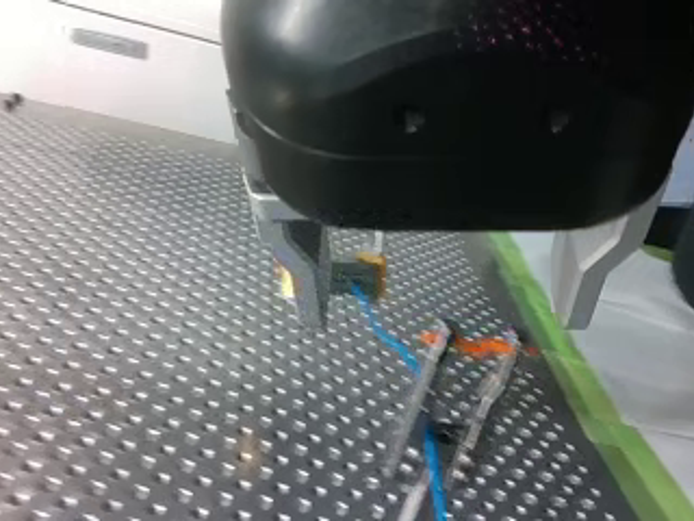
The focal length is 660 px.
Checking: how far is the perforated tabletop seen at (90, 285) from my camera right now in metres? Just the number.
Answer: 0.473
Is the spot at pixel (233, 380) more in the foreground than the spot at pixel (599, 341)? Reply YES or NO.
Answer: YES
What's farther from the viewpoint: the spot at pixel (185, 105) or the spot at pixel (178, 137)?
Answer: spot at pixel (185, 105)
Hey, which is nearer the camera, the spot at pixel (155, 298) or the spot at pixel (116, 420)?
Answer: spot at pixel (116, 420)
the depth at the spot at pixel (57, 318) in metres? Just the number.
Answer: 0.431
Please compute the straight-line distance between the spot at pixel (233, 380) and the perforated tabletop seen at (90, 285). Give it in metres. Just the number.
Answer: 0.132
